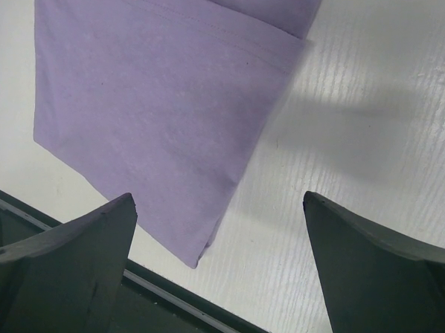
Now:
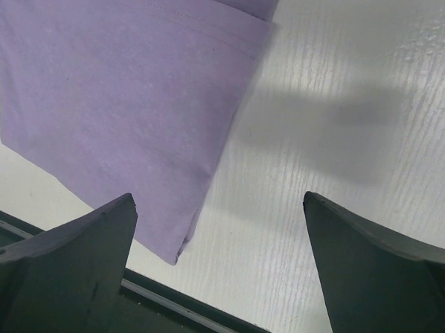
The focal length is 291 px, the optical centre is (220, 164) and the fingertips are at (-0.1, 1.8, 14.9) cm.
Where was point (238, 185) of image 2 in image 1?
[262, 193]
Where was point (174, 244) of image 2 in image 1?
[196, 248]
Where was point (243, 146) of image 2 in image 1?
[270, 155]
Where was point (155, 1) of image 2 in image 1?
[193, 15]
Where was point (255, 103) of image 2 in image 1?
[284, 113]
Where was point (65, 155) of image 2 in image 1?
[95, 156]
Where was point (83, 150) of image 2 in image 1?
[113, 152]
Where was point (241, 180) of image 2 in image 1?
[266, 188]
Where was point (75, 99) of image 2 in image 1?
[108, 103]
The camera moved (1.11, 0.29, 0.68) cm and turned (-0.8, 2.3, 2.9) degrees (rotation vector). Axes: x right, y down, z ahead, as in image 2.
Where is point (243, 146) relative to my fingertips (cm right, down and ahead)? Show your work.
In image 1: (270, 155)
Lens distortion: small
Without the rotation = (270, 155) rotated by (0.8, -2.3, -2.9) degrees = (257, 149)
Disparity in x = 257 − 243 = 14 px
Pixels from centre = 257 − 220 = 37 px
Depth = (focal length × move right − pixels from centre × move ahead) / disparity = (291 × 1.11 − 37 × 0.68) / 14 = (323.01 − 25.16) / 14 = 297.85 / 14 = 21.3 cm
Right of the camera = (x − centre x) × depth / focal length = (243 − 220) × 21.3 / 291 = 1.7 cm
Down from the camera = (y − centre y) × depth / focal length = (146 − 164) × 21.3 / 291 = -1.3 cm
Offset = (right, down, depth) − fingertips = (1.7, -1.3, 21.3) − (-0.1, 1.8, 14.9) = (1.8, -3.1, 6.4) cm
Between the fingers? no
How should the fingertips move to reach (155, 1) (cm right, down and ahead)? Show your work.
In image 1: (193, 15)
Lens distortion: small
Without the rotation = (193, 15) rotated by (0.8, -2.3, -2.9) degrees = (173, 11)
Disparity in x = 173 − 155 = 18 px
Pixels from centre = 173 − 220 = -47 px
Depth = (focal length × move right − pixels from centre × move ahead) / disparity = (291 × 1.11 − (-47) × 0.68) / 18 = (323.01 − (-31.96)) / 18 = 354.97 / 18 = 19.7 cm
Right of the camera = (x − centre x) × depth / focal length = (155 − 220) × 19.7 / 291 = -4.4 cm
Down from the camera = (y − centre y) × depth / focal length = (1 − 164) × 19.7 / 291 = -11.0 cm
Offset = (right, down, depth) − fingertips = (-4.4, -11.0, 19.7) − (-0.1, 1.8, 14.9) = (-4.3, -12.8, 4.8) cm
Between the fingers? no
